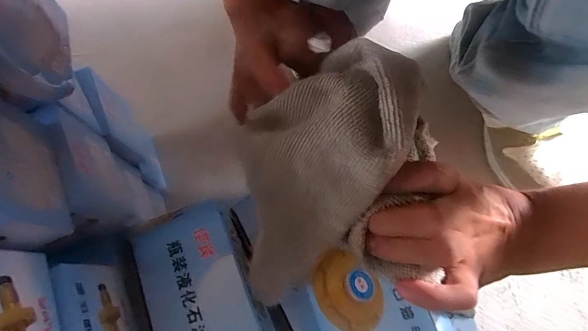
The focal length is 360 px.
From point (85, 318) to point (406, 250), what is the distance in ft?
0.607

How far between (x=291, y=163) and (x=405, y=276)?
3.43 inches

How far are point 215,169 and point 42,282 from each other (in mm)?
249

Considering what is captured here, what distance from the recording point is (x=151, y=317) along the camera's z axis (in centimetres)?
26.9

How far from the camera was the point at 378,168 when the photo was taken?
0.177 m

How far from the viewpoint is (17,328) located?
165 mm

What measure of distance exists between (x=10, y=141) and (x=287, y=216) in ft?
0.503

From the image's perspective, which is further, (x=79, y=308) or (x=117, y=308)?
(x=117, y=308)

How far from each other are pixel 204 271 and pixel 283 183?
4.49 inches

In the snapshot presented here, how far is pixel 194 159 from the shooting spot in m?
0.434

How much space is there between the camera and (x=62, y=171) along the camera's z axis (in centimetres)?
22.4

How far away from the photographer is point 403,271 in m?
0.196

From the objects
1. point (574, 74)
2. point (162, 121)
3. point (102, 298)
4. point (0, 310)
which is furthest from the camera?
point (162, 121)

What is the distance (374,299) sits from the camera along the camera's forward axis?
0.701ft

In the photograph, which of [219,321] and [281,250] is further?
[219,321]

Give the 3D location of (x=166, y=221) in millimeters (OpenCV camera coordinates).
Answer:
(-101, 44, 288)

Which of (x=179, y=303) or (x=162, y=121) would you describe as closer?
(x=179, y=303)

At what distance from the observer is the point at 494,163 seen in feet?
1.436

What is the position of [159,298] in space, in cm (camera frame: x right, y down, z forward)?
(-10.1, 10.0, 27.2)

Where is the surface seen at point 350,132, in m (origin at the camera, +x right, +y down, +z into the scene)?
(0.028, -0.016, 0.182)

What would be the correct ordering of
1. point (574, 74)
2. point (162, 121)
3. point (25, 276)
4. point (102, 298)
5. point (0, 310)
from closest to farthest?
point (0, 310)
point (25, 276)
point (574, 74)
point (102, 298)
point (162, 121)

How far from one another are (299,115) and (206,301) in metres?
0.162

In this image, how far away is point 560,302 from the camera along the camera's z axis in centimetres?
41.2
